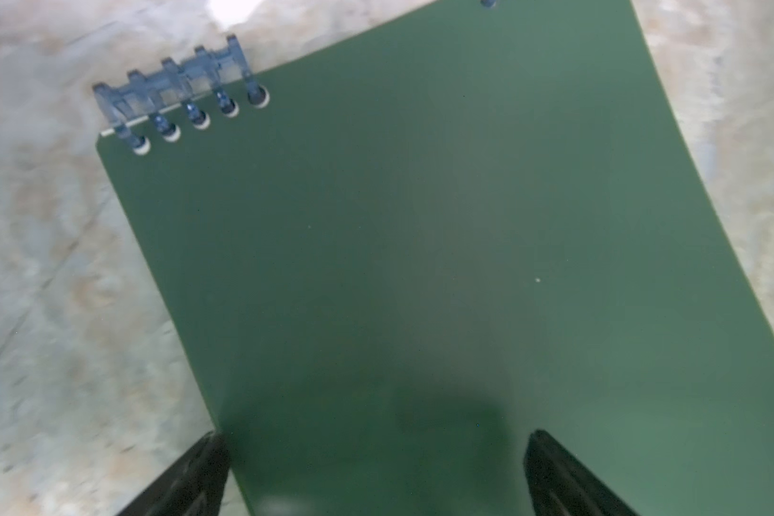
[request] If the hand keeps moving straight where it points, how far until the fingertips are level with the dark green notebook located at <440, 257>?
[reply] 3.6 centimeters
[request] Exercise: find the lateral displacement from the fingertips to the dark green notebook located at <440, 257>.
[reply] Right: 2.2 centimeters
[request] up or down in the picture so the gripper points at the dark green notebook located at <440, 257>
[reply] Up
